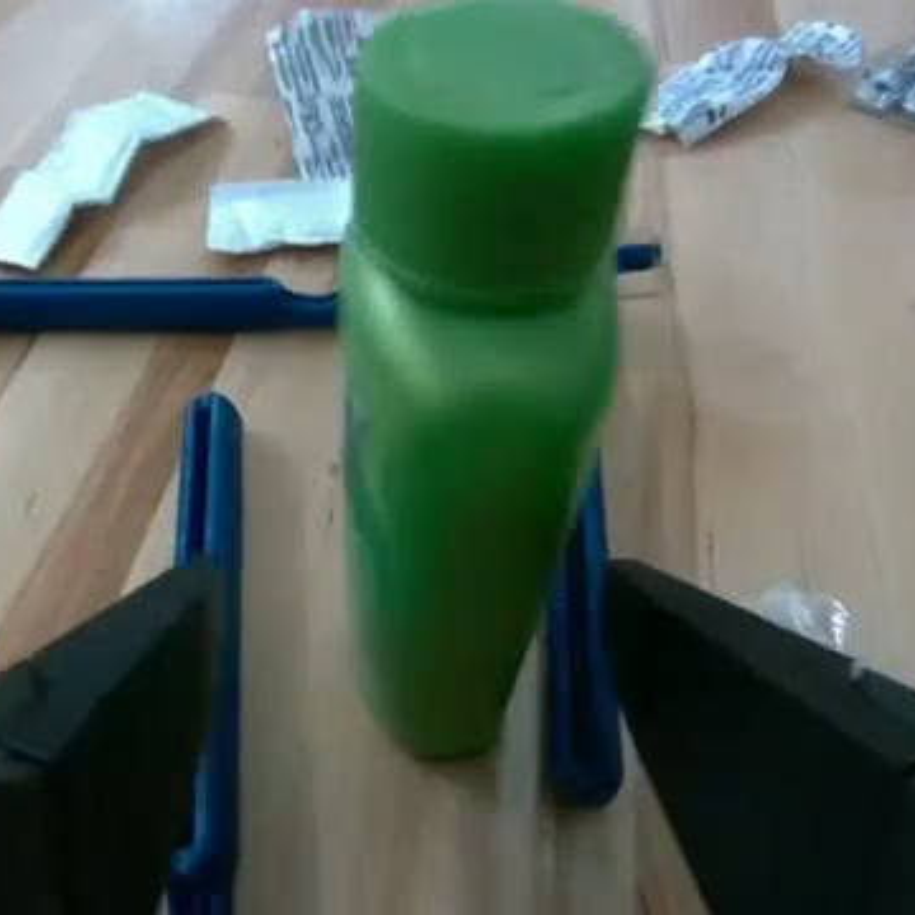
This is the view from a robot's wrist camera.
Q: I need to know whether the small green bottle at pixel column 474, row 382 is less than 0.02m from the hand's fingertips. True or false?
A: False.
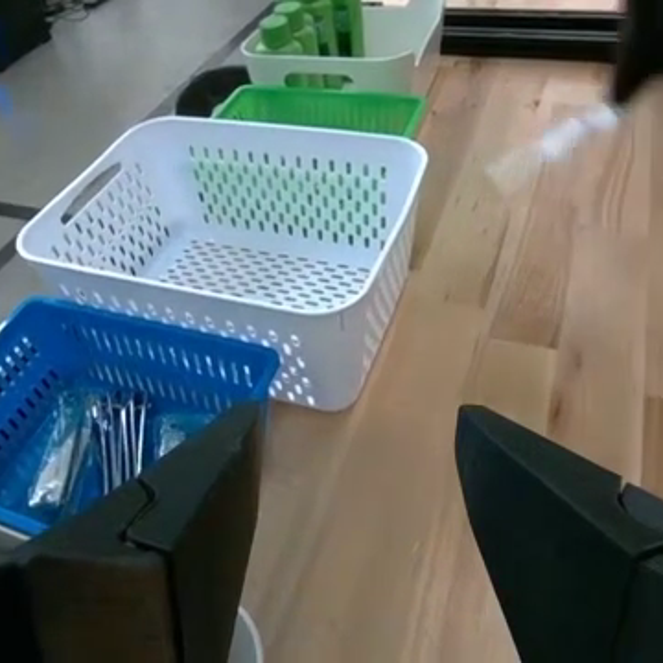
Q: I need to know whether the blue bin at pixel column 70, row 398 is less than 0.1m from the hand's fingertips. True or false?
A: False.
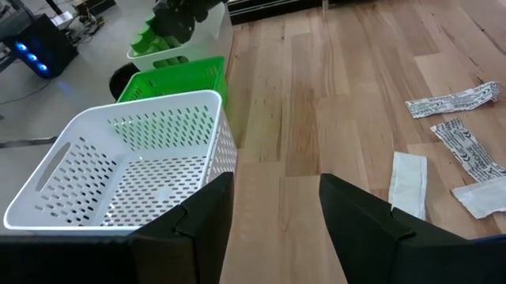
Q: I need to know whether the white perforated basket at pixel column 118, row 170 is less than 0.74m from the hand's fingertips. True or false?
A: True.
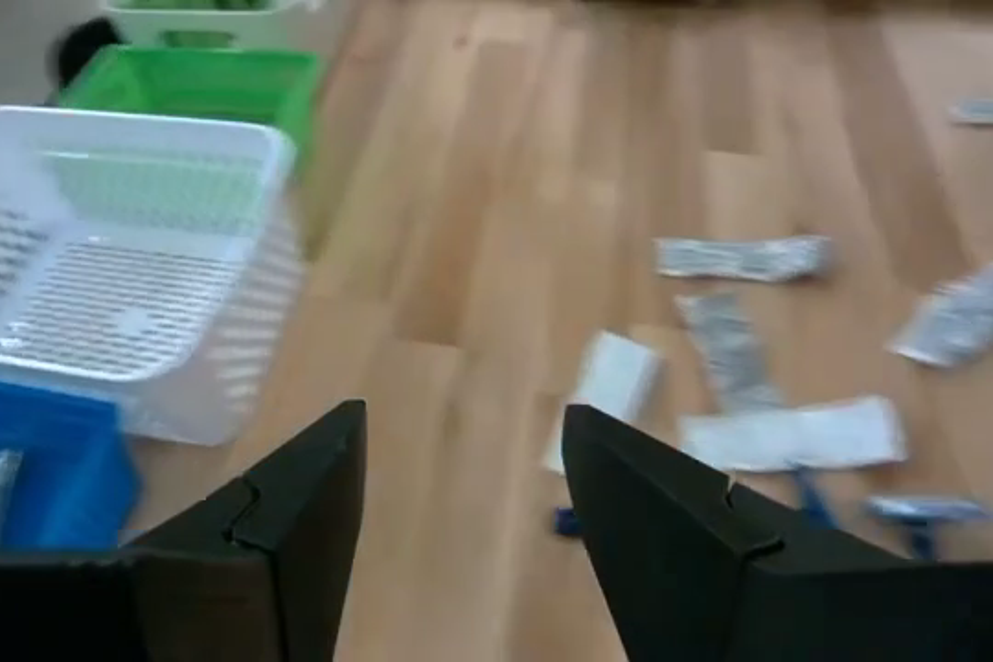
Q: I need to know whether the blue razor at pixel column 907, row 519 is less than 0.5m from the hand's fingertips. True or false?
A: True.
